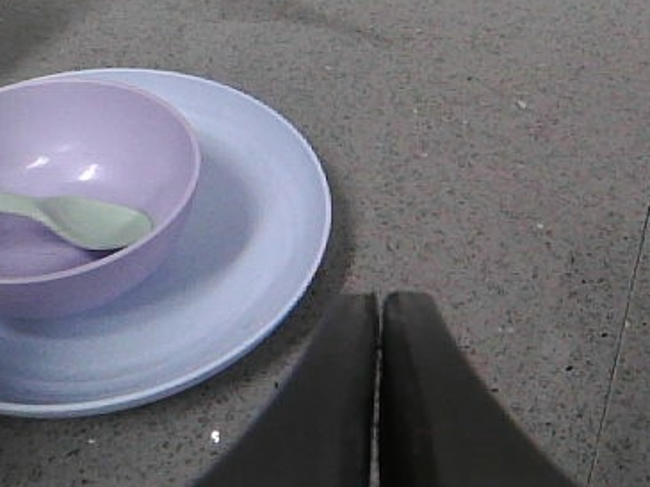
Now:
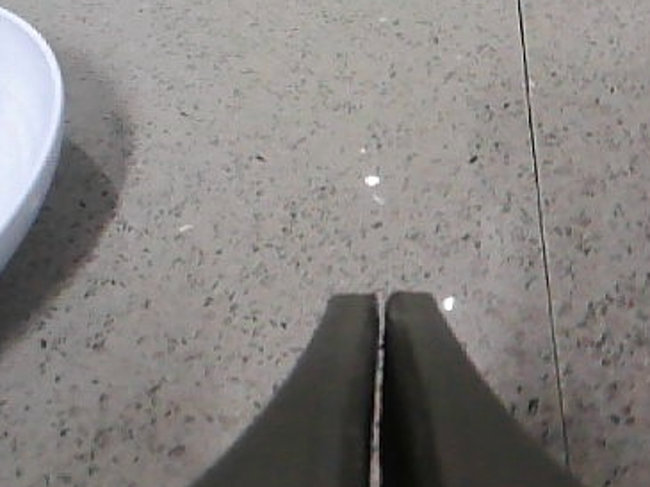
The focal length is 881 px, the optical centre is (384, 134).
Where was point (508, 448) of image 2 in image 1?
on the gripper
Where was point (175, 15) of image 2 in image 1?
[398, 161]
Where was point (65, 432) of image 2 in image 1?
hidden
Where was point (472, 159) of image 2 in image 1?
[569, 367]
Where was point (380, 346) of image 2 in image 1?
on the gripper
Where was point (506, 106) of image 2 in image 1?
[603, 335]
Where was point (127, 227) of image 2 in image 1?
hidden
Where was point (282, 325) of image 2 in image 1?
hidden
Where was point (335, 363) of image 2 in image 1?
on the gripper
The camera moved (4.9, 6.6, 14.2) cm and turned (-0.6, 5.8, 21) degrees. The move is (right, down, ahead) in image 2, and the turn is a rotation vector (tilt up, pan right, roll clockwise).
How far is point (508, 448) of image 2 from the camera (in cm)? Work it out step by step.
Match in image 1: it moves with the camera, so can't triangulate
Depth ≈ 8.0 cm
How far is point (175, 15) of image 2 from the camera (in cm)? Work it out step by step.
Match in image 1: (398, 161)
Lens distortion: small
Corrected for the turn = (398, 161) rotated by (0.6, -5.8, -21) degrees = (318, 161)
Shift in y = 161 - 15 = 146 px
Pixels from centre = 161 - 134 = 27 px
Depth = (focal length × move down - pixels from centre × move ahead) / shift = (881 × 6.6 - 27 × 14.2) / 146 = (5814.6 - 383.4) / 146 = 5431.2 / 146 = 37.2 cm
